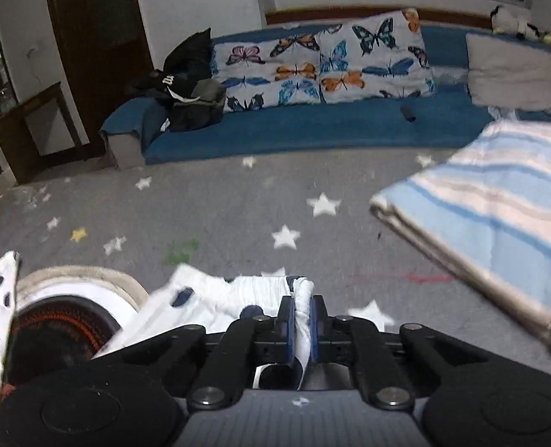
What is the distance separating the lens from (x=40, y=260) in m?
0.29

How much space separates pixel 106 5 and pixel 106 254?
95.76 inches

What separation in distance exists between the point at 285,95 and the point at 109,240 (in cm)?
130.2

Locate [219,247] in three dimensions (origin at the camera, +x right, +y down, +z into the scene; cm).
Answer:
(-4.6, 2.0, 25.7)

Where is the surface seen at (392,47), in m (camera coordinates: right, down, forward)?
(0.573, -0.894, 1.329)

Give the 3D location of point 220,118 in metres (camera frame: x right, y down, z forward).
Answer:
(-0.263, -0.490, 1.403)

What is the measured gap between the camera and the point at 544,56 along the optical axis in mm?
1089

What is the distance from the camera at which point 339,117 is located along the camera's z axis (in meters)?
1.24

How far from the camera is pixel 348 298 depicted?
0.647 ft

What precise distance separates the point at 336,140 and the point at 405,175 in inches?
33.08

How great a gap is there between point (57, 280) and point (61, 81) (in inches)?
101.51

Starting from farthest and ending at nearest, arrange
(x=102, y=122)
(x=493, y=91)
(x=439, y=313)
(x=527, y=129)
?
(x=102, y=122) > (x=493, y=91) > (x=527, y=129) > (x=439, y=313)

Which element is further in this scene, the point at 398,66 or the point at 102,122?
the point at 102,122

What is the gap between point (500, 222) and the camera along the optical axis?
172 mm

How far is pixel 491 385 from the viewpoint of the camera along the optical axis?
5.0 centimetres

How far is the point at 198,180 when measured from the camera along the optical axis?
34.8cm

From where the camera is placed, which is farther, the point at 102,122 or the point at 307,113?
the point at 102,122

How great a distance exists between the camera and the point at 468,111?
3.954 ft

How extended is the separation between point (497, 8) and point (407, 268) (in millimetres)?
2099

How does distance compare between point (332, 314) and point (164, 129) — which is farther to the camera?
point (164, 129)

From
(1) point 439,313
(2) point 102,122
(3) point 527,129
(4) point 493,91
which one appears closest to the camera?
(1) point 439,313

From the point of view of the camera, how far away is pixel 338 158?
334 millimetres

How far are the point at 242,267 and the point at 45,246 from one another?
0.884ft
